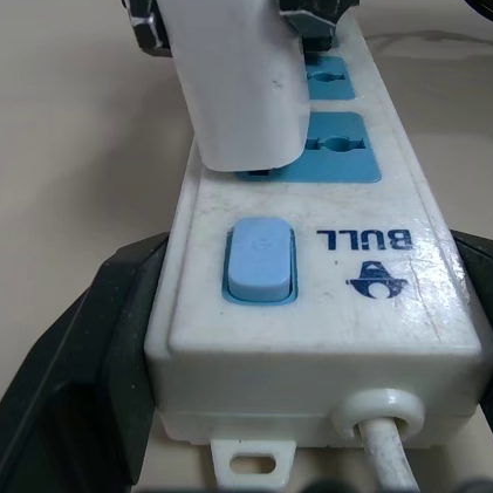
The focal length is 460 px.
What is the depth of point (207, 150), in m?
0.098
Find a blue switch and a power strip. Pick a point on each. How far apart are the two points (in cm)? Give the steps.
Blue switch: pixel (259, 275), depth ≈ 7.9 cm
Power strip: pixel (382, 334), depth ≈ 7.5 cm
Offset across the image ≈ 2.2 cm
Depth offset = 7.9 - 7.5 = 0.4 cm
Straight-line distance = √(offset across the image² + depth offset²) = √(2.2² + 0.4²) = 2.2 cm
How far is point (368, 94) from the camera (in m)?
0.137
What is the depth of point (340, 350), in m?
0.073
